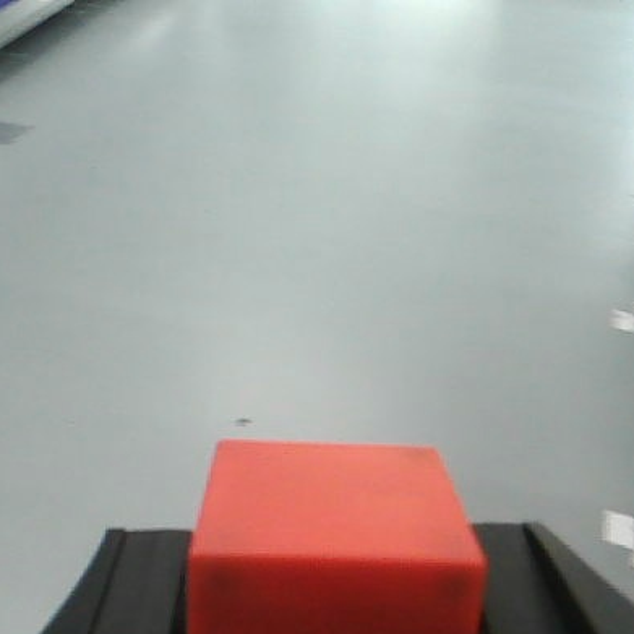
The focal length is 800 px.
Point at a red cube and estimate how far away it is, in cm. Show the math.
Pixel: (338, 566)
Endpoints: (188, 609), (480, 609)
Size in the image = 480 - 188 = 292 px
Actual size ~ 3.7 cm
Depth = focal length * actual size / size in the image = 800 * 3.7 / 292 = 10.1 cm
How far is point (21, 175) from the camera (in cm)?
217.7
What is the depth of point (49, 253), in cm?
190.8
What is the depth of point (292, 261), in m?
1.888
